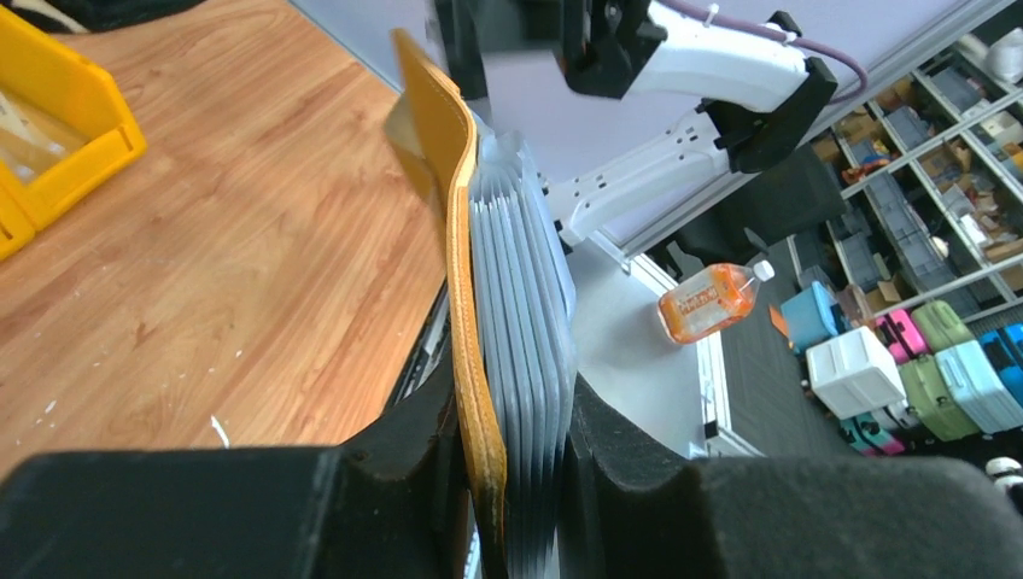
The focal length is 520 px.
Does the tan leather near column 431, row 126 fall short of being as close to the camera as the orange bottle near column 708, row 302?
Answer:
No
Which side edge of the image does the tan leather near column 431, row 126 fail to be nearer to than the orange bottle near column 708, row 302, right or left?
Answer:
Right
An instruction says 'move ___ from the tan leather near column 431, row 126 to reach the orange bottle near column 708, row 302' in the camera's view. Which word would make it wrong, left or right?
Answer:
Left
